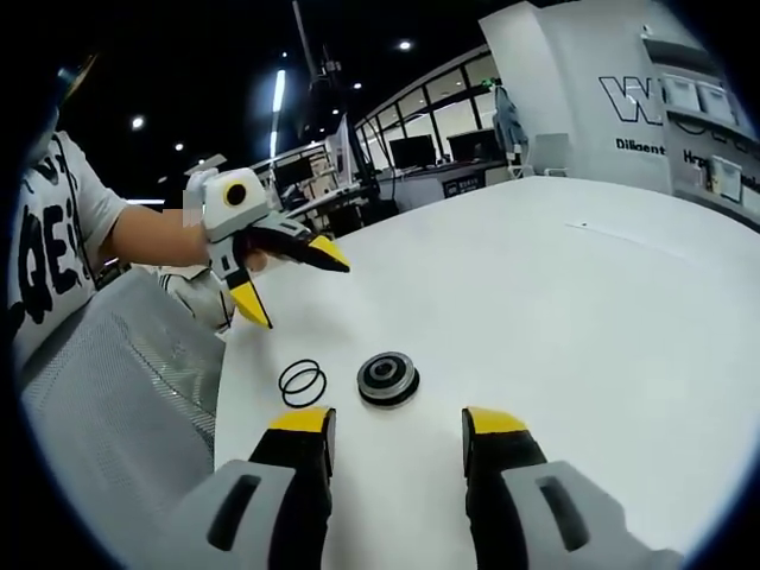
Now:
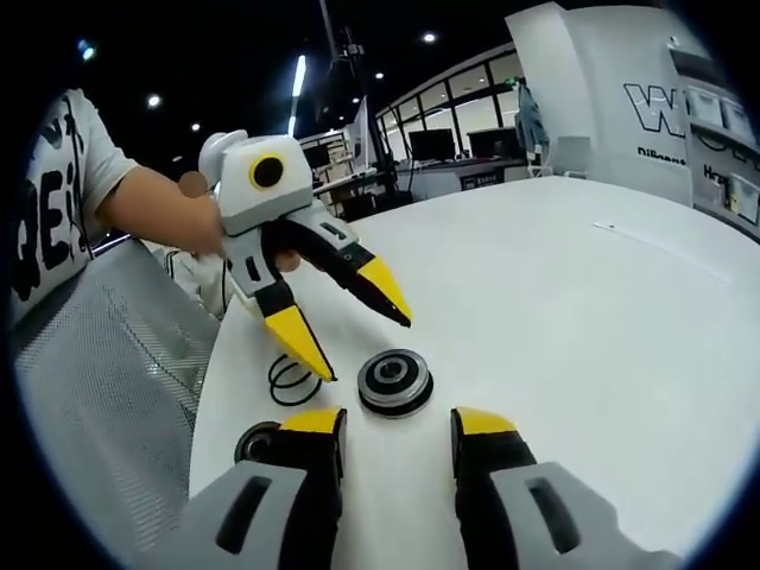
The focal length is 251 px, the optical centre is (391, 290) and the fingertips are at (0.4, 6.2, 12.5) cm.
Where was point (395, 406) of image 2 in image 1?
[389, 397]
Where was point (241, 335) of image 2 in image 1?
[250, 346]
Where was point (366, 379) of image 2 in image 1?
[364, 377]
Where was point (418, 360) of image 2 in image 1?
[405, 359]
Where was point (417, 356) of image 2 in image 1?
[404, 357]
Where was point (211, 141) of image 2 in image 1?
[194, 177]
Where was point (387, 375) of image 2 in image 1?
[381, 373]
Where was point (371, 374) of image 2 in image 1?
[367, 373]
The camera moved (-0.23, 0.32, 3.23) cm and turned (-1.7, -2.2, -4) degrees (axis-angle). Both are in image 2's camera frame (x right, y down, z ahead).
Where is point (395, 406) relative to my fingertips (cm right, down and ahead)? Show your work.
Match in image 1: (389, 397)
Lens distortion: small
With the camera's turn undone = (389, 397) rotated by (1.7, 2.2, 4) degrees = (391, 388)
Shift in y = 388 - 406 = -18 px
Pixels from centre = 388 - 290 = 98 px
Depth = (focal length * move down - pixels from centre * move ahead) / shift = (251 * 0.32 - 98 * 3.23) / (-18) = (80.32 - 316.54) / (-18) = -236.22 / (-18) = 13.1 cm
Right of the camera ≈ 0.2 cm
Down from the camera ≈ 6.5 cm
Offset = (right, down, depth) - fingertips = (0.2, 6.5, 13.1) - (0.4, 6.2, 12.5) = (-0.2, 0.3, 0.6) cm
Between the fingers? maybe
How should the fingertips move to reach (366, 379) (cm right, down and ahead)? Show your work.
Match in image 1: (364, 377)
Lens distortion: small
With the camera's turn undone = (364, 377) rotated by (1.7, 2.2, 4) degrees = (368, 367)
Shift in y = 367 - 379 = -12 px
Pixels from centre = 367 - 290 = 77 px
Depth = (focal length * move down - pixels from centre * move ahead) / shift = (251 * 0.32 - 77 * 3.23) / (-12) = (80.32 - 248.71) / (-12) = -168.39 / (-12) = 14.0 cm
Right of the camera ≈ -1.5 cm
Down from the camera ≈ 5.2 cm
Offset = (right, down, depth) - fingertips = (-1.5, 5.2, 14.0) - (0.4, 6.2, 12.5) = (-1.9, -1.0, 1.5) cm
Between the fingers? no
